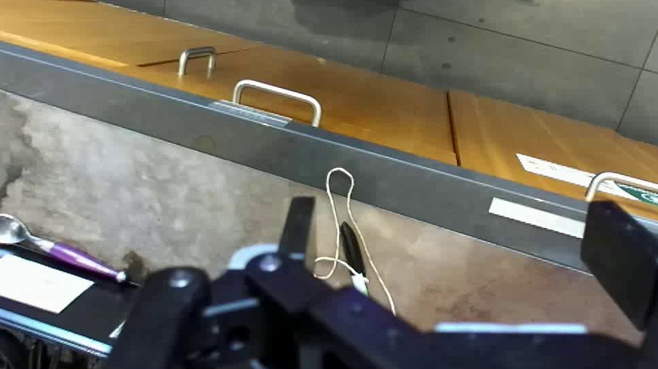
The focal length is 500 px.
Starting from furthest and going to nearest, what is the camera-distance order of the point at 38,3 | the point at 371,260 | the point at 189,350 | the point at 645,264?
the point at 38,3 → the point at 371,260 → the point at 645,264 → the point at 189,350

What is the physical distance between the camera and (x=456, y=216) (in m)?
0.449

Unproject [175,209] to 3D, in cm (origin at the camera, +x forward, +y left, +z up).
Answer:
(50.6, 15.0, -2.4)

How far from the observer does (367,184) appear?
45.4 centimetres

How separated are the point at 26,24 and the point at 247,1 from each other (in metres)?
0.560

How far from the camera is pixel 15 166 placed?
0.528 m

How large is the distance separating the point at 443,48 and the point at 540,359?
117.4 cm

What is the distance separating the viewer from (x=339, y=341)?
85mm

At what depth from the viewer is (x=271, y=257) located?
11.9 centimetres

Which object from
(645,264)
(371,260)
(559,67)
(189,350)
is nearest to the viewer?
(189,350)

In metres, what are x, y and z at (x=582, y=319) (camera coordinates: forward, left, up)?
(0.455, -0.234, -0.125)

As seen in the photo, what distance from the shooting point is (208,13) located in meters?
1.253

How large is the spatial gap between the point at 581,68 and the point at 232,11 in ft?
2.795

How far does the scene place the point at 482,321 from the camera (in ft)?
1.562

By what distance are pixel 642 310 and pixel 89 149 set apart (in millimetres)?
495

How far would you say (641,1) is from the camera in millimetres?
1052

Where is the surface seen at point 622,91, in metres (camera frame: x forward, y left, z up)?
(1.137, -0.692, 0.219)

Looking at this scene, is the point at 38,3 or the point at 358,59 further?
the point at 358,59

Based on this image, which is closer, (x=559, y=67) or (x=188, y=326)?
(x=188, y=326)

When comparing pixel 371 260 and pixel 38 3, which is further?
pixel 38 3

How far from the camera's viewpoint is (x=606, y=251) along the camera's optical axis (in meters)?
0.144

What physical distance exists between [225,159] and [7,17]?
542mm

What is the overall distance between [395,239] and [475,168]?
0.424ft
